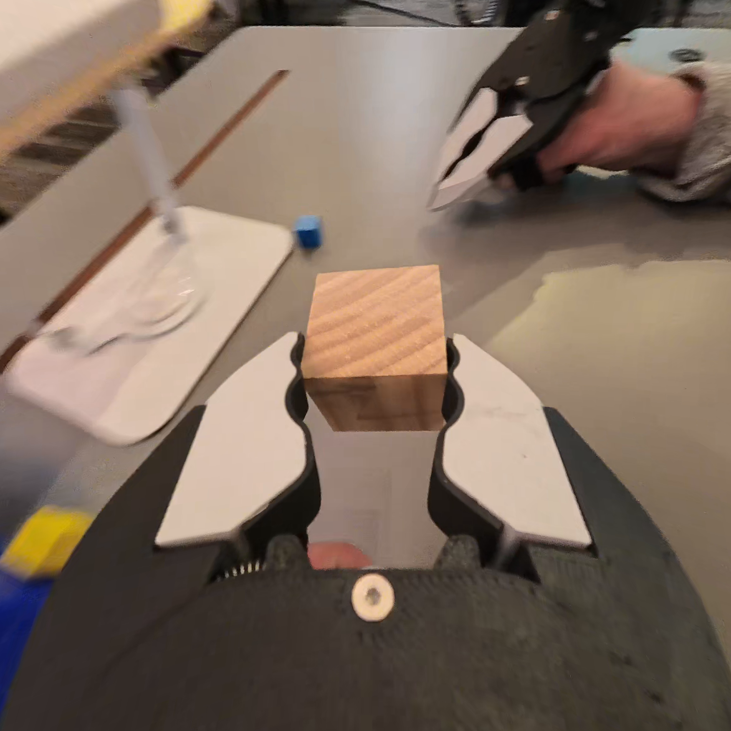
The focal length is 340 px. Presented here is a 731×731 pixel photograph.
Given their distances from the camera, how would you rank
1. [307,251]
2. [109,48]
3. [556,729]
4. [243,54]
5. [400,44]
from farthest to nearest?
[243,54] → [400,44] → [307,251] → [109,48] → [556,729]

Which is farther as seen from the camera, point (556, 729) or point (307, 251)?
point (307, 251)

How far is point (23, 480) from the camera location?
247mm

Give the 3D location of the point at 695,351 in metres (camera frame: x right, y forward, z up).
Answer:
(0.229, 0.225, 0.010)

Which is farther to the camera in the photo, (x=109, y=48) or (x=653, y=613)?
(x=109, y=48)

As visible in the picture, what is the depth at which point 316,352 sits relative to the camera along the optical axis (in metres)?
0.119

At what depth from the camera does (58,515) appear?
0.211 m

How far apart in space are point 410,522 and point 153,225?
386 millimetres

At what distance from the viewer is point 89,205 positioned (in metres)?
0.404

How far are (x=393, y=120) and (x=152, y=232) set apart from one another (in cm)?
30.9

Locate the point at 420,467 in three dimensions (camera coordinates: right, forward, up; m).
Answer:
(0.036, 0.215, -0.065)

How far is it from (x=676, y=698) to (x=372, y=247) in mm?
312

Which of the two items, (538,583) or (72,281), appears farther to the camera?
(72,281)

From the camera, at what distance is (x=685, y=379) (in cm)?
21.7

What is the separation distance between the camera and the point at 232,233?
34.2cm

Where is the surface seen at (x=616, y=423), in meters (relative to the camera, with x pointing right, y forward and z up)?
(0.162, 0.211, -0.037)

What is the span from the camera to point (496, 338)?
0.251 meters

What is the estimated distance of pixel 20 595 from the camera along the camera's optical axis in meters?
0.161

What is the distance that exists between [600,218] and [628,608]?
34.2 cm

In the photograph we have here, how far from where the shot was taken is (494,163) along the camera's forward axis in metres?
0.250

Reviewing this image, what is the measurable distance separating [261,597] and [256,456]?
31mm

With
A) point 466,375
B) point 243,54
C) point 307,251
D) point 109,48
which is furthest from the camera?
point 243,54

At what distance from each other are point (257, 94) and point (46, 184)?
235.7 cm
